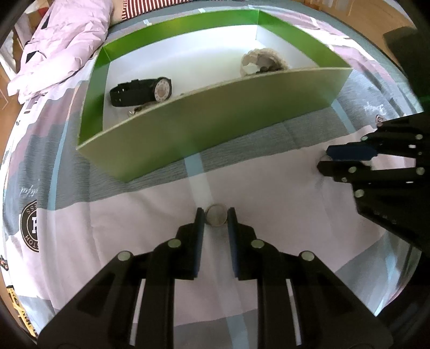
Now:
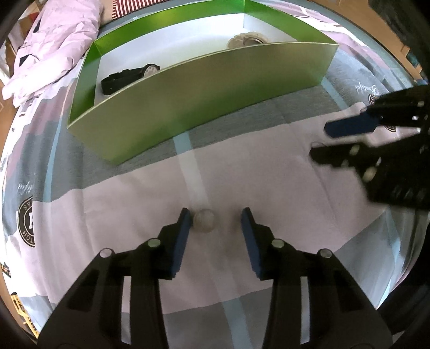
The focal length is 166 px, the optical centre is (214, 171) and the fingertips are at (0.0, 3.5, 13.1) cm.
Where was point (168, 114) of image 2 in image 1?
[180, 138]
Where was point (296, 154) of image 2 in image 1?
[305, 180]
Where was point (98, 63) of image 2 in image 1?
[106, 69]
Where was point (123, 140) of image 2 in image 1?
[134, 160]
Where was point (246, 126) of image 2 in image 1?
[257, 150]
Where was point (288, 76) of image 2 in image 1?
[302, 101]
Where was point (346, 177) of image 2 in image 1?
[349, 202]
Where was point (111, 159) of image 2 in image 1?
[119, 177]
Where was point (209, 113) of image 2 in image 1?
[222, 136]
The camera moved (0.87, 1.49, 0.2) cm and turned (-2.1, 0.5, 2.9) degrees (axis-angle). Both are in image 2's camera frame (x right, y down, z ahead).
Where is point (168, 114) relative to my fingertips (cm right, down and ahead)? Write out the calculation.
In image 1: (180, 138)
Lens distortion: too large to triangulate
Estimated depth ≈ 12.3 cm
Right of the camera ≈ -3.7 cm
Down from the camera ≈ -4.5 cm
From the fingertips = (right, down, depth) − fingertips = (-3.7, -4.5, 12.3) − (0.0, 3.5, 13.1) = (-3.7, -8.0, -0.8) cm
Would closing now pinch that exact spot? no
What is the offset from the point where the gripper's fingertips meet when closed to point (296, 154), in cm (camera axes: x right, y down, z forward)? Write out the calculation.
In image 1: (305, 180)
Lens distortion: too large to triangulate
Estimated depth ≈ 14.1 cm
Right of the camera ≈ 7.7 cm
Down from the camera ≈ -1.5 cm
From the fingertips = (right, down, depth) − fingertips = (7.7, -1.5, 14.1) − (0.0, 3.5, 13.1) = (7.7, -5.0, 1.0) cm
Would closing now pinch that exact spot? no
